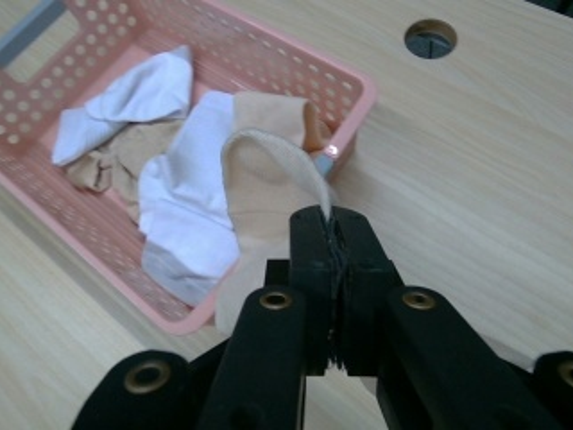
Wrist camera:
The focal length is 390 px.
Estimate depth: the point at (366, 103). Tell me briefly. Measured from the camera, the point at (366, 103) is 25.8 cm away.
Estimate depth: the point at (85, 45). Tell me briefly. Measured from the camera, the point at (85, 45) is 37.5 cm away.
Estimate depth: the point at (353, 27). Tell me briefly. Measured from the camera, the point at (353, 27) is 38.6 cm away.
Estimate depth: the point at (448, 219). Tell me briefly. Measured from the camera, the point at (448, 219) is 30.9 cm away.
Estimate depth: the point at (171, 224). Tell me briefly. Measured from the camera, the point at (171, 224) is 31.8 cm away.
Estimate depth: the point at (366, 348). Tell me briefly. Measured from the camera, the point at (366, 348) is 8.0 cm away.
